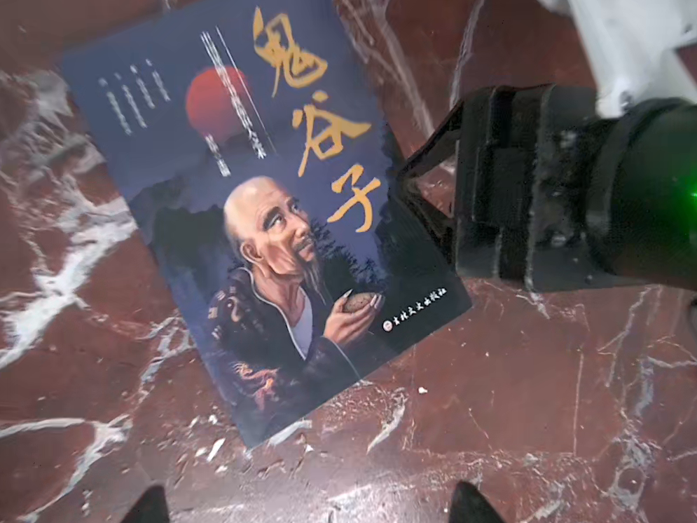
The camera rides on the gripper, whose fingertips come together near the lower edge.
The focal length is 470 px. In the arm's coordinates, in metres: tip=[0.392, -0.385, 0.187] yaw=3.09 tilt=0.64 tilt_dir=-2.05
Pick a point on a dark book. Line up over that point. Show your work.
Dark book: pixel (246, 142)
Spot straight below the gripper: (220, 373)
Error right in the picture ≈ 0.012 m
Error up in the picture ≈ 0.114 m
Picture right, in the arm's axes = (cos(yaw), sin(yaw)) = (cos(3.09), sin(3.09)) = (-0.999, 0.052)
Picture up, in the arm's axes = (-sin(yaw), cos(yaw)) = (-0.052, -0.999)
Move = error right × picture right + error up × picture up = 0.012 × (-0.999, 0.052) + 0.114 × (-0.052, -0.999) = (-0.018, -0.113) m
Target = tip + move = (0.392, -0.385) + (-0.018, -0.113) = (0.374, -0.498) m
Distance to move = √((-0.018)² + (-0.113)²) = 0.114 m
Lined up to begin with (within 0.02 m)? 0.114 ≥ 0.02, so no
